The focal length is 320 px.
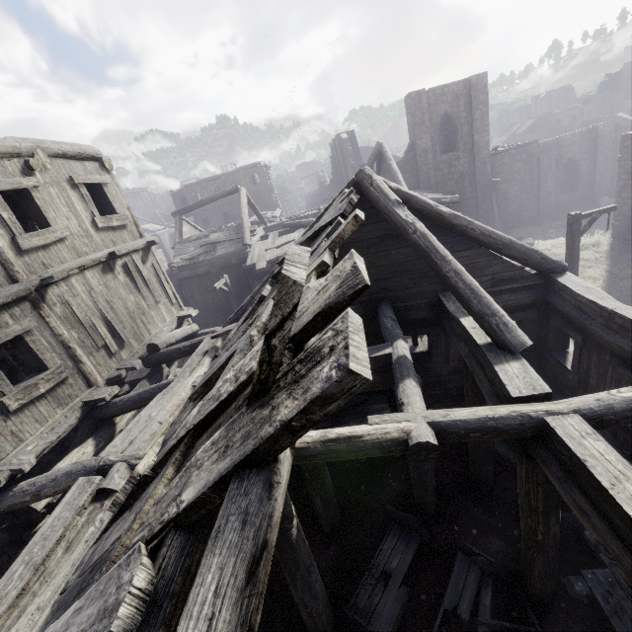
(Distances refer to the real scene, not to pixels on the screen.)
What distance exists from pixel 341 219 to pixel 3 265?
719cm

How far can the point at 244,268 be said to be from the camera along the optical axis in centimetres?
1568

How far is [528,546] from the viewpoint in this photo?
5438mm

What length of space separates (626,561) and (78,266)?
35.4ft

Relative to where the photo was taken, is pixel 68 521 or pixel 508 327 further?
pixel 508 327

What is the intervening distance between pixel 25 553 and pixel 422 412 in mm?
5196

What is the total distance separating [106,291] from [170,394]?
4.28 m

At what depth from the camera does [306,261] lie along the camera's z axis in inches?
49.1

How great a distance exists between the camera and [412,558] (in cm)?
698

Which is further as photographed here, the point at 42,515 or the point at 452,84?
the point at 452,84

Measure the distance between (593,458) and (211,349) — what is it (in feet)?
23.9

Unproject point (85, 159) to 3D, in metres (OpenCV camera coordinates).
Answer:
(-6.64, -4.51, 9.10)

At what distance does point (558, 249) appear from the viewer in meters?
19.6

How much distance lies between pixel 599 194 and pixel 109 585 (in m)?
38.2

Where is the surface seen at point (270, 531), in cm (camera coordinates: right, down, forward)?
(-16, 76, 112)

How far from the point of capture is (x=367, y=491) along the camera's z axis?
9.10 metres

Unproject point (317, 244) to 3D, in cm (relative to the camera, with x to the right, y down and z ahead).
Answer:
(2, -90, 399)

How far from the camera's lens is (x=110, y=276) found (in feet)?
29.4

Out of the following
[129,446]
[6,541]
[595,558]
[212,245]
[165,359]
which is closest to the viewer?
[129,446]

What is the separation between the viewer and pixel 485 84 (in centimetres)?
2400

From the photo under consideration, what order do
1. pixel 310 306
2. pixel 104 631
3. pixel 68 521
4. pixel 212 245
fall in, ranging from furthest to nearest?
pixel 212 245 → pixel 68 521 → pixel 310 306 → pixel 104 631

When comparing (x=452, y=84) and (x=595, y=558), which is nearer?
(x=595, y=558)

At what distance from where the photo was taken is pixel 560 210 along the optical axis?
28062 mm
